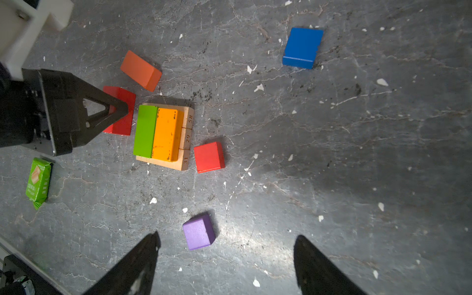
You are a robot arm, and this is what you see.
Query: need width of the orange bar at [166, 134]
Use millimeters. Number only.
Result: 32
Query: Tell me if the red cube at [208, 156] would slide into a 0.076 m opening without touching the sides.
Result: yep
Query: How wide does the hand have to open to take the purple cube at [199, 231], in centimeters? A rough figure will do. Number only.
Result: 3
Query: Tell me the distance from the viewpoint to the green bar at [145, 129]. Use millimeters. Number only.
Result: 204
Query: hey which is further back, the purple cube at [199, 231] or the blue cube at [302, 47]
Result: purple cube
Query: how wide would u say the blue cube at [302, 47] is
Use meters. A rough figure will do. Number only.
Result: 0.03
